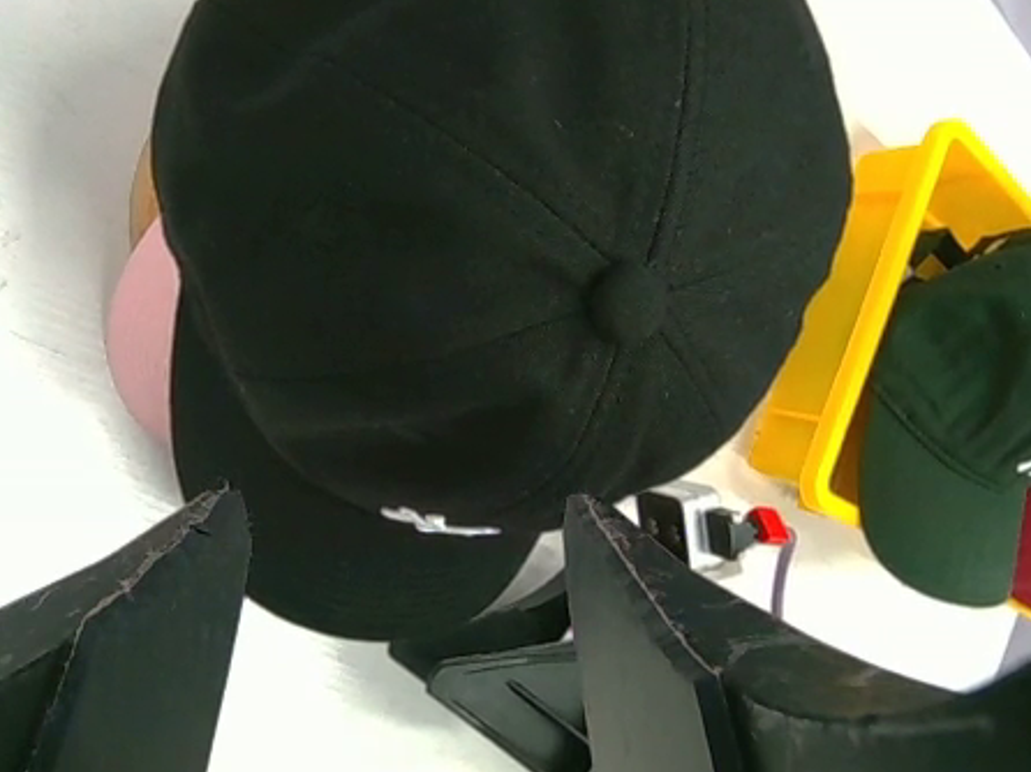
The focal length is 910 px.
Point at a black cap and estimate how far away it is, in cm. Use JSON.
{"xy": [502, 144], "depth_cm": 18.2}
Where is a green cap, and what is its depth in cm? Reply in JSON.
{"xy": [1015, 357], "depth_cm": 49.1}
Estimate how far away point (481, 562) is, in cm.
35.1
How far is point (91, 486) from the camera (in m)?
0.368
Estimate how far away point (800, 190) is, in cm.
21.1
